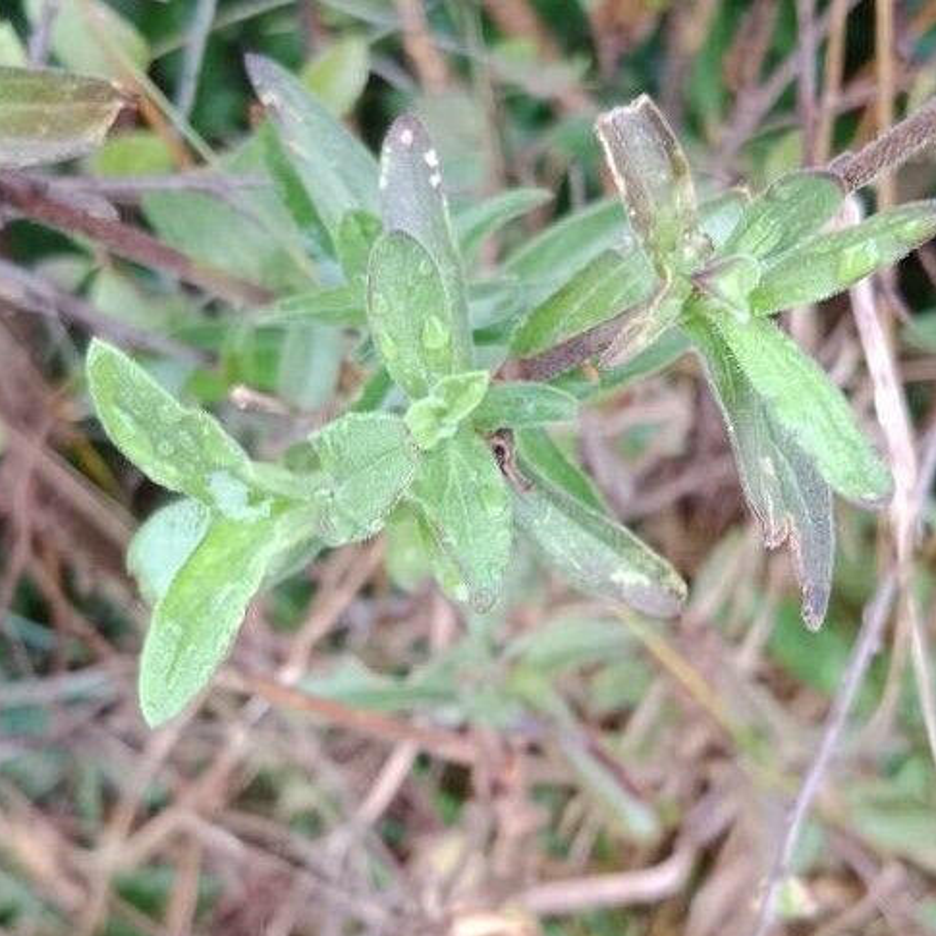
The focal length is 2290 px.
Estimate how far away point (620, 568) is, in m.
0.279
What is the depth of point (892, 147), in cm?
24.7
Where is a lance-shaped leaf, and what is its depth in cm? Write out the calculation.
Position in the image: (774, 477)
Edges: (697, 323), (821, 624)
Size in pixels = √((821 − 697)² + (624 − 323)²) = 326 px
True size ≈ 3.6 cm
Distance from the camera = focal length × true size ÷ size in pixels = 2290 × 3.6 ÷ 326 = 25.3 cm
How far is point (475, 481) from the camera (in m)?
0.258
